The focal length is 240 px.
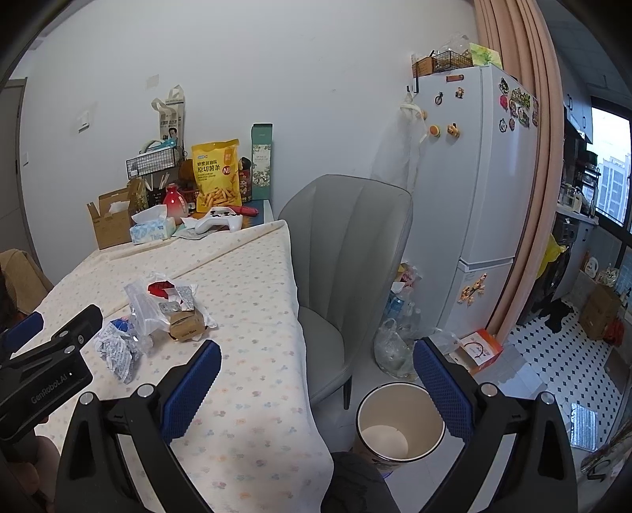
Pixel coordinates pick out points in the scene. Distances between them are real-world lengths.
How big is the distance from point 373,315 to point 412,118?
1.057 metres

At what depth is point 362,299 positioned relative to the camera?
0.627 meters

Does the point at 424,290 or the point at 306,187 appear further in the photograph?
the point at 424,290

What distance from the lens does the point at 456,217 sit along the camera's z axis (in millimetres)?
914

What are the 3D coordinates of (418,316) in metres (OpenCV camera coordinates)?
(0.552, 0.246, 1.214)

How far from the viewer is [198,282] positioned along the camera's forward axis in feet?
1.509

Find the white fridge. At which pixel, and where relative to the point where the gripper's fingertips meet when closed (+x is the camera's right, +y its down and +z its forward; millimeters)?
(490, 190), offset (681, -352, 601)

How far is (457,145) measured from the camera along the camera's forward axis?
79.8 centimetres

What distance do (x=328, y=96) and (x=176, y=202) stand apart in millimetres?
849

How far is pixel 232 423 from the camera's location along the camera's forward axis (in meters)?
0.217

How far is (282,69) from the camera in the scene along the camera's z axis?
2.786ft

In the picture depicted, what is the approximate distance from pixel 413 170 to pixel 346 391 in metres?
1.072

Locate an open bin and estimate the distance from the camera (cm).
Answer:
(399, 420), 66.1 cm

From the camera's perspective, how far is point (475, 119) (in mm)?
660

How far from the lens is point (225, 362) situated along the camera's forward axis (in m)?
0.294

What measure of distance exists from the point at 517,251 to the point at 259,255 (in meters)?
1.277

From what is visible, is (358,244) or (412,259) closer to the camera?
(358,244)

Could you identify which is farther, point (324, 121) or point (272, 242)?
point (324, 121)

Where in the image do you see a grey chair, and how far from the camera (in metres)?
(348, 268), 0.715 metres

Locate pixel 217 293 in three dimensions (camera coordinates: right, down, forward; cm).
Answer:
(-18.5, 4.3, 43.0)

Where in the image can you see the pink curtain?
(548,125)
